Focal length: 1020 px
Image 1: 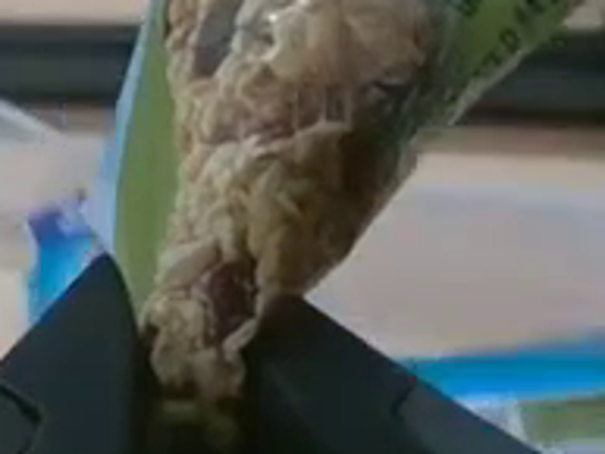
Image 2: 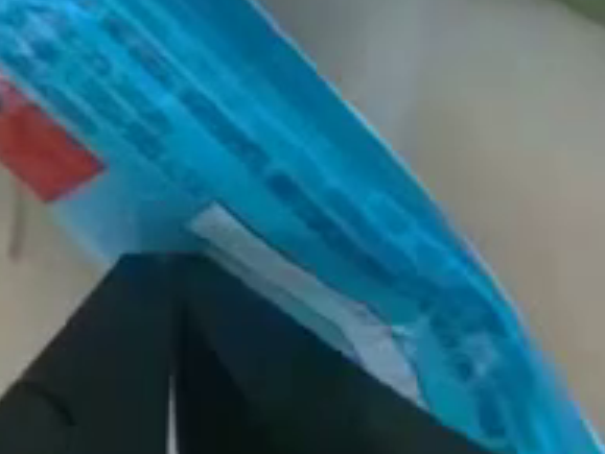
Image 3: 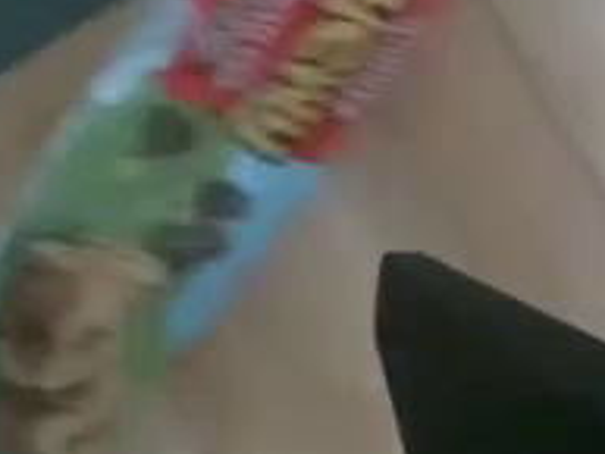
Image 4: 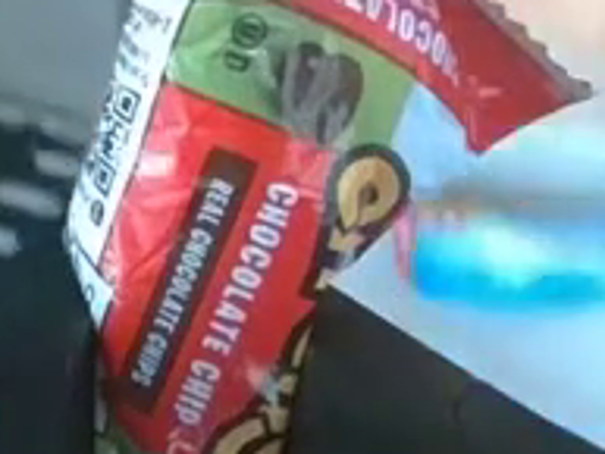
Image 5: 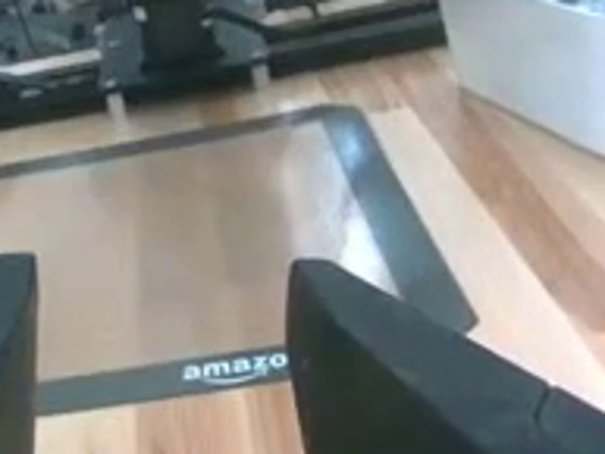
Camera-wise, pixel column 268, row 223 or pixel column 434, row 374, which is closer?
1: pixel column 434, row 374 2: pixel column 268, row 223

1

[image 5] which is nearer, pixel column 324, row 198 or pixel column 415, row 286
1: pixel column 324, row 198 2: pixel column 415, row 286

2

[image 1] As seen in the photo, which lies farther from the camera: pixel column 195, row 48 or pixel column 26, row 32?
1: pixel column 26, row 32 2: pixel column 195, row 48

1

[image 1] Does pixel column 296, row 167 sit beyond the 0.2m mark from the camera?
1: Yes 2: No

2

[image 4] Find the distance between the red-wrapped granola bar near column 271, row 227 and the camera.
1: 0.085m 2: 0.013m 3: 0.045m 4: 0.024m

1

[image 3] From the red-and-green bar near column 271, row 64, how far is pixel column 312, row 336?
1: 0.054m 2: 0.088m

1

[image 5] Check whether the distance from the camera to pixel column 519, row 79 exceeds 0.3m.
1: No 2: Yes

2

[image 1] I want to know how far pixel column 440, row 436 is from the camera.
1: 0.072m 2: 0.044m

1

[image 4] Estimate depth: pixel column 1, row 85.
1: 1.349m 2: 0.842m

1

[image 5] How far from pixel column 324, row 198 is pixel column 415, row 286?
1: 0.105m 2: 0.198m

1

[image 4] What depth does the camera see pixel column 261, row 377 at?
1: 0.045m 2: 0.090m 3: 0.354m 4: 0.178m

2

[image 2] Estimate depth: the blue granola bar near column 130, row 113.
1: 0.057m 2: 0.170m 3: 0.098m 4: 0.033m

3

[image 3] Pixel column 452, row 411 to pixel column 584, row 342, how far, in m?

0.013m

